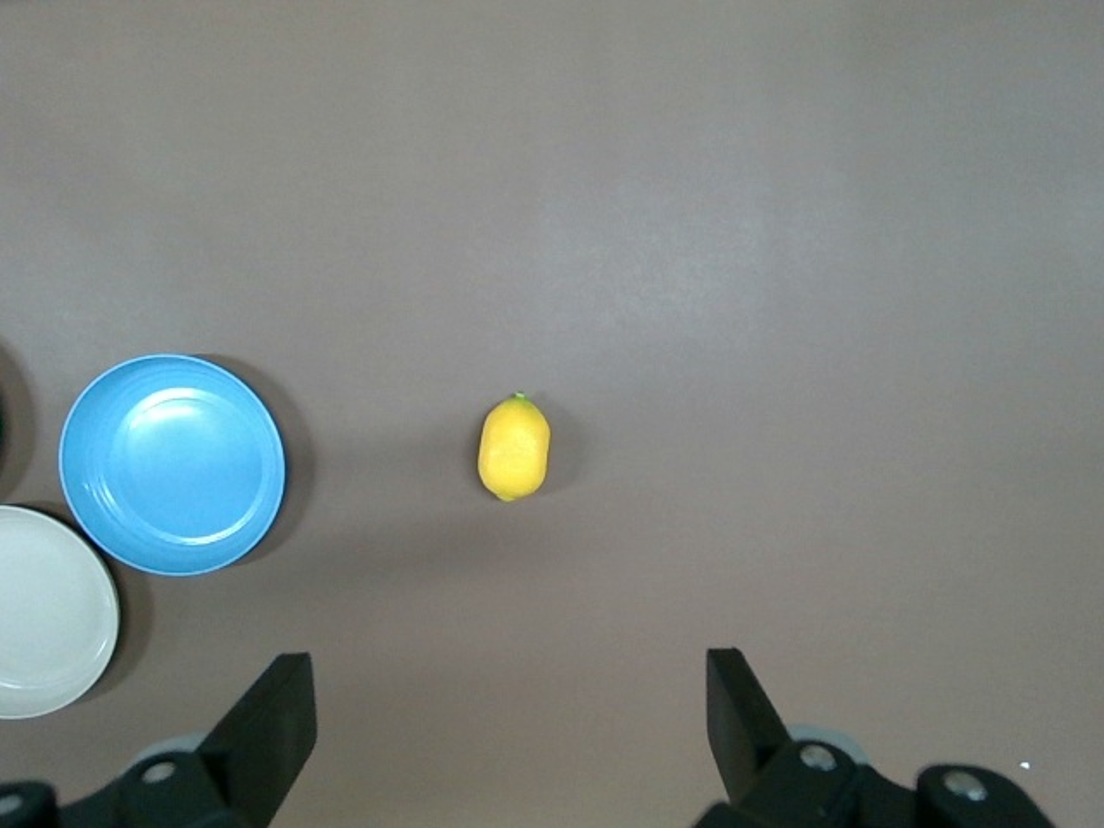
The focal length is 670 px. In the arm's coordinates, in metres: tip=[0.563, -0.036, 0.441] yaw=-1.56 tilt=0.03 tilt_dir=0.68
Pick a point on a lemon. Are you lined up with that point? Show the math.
Lemon: pixel (514, 426)
Where the gripper would land: (546, 444)
Error right in the image ≈ -0.025 m
Error up in the image ≈ 0.016 m
Image right, in the arm's axes = (cos(yaw), sin(yaw)) = (cos(-1.56), sin(-1.56)) = (0.011, -1.000)
Image up, in the arm's axes = (-sin(yaw), cos(yaw)) = (1.000, 0.011)
Move = error right × image right + error up × image up = -0.025 × (0.011, -1.000) + 0.016 × (1.000, 0.011) = (0.016, 0.025) m
New position = tip + move = (0.563, -0.036) + (0.016, 0.025) = (0.579, -0.011) m
Length of the move = √(0.016² + 0.025²) = 0.030 m
Lined up (within 0.02 m)? 0.030 ≥ 0.02, so no
